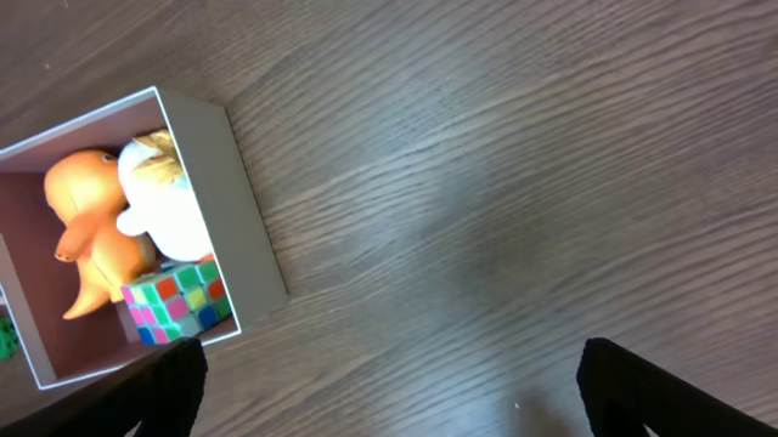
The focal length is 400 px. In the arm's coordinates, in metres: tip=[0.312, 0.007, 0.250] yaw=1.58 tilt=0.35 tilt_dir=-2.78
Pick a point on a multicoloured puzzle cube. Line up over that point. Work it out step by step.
Multicoloured puzzle cube: pixel (176, 301)
Spot straight below the gripper: (423, 227)
Error right in the picture ≈ -0.200 m
Error up in the picture ≈ -0.059 m
Picture right, in the arm's axes = (cos(yaw), sin(yaw)) = (cos(1.58), sin(1.58)) = (-0.009, 1.000)
Picture up, in the arm's axes = (-sin(yaw), cos(yaw)) = (-1.000, -0.009)
Move = error right * picture right + error up * picture up = -0.200 * (-0.009, 1.000) + (-0.059) * (-1.000, -0.009) = (0.061, -0.199) m
New position = tip + move = (0.312, 0.007) + (0.061, -0.199) = (0.373, -0.192) m
Length of the move = sqrt(0.061^2 + (-0.199)^2) = 0.208 m
Lined up to begin with (within 0.02 m)? 0.208 >= 0.02, so no
